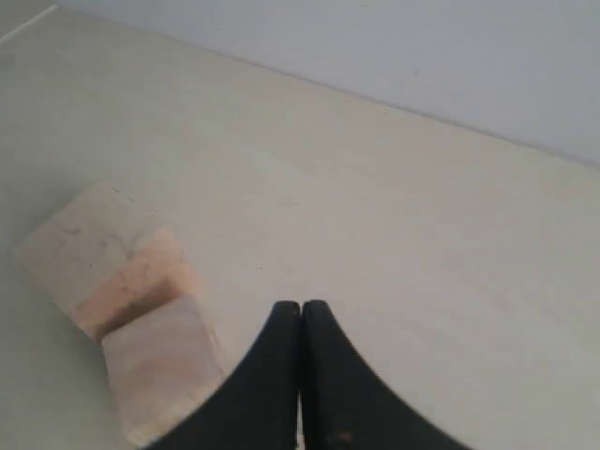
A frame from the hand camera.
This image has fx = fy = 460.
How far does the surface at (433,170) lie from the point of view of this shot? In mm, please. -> approximately 420 mm
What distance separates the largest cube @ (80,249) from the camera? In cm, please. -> approximately 30.3 cm
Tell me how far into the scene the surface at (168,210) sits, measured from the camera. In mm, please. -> approximately 442 mm
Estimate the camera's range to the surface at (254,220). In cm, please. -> approximately 41.6 cm
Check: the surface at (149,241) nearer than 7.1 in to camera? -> no
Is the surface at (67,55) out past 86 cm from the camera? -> no
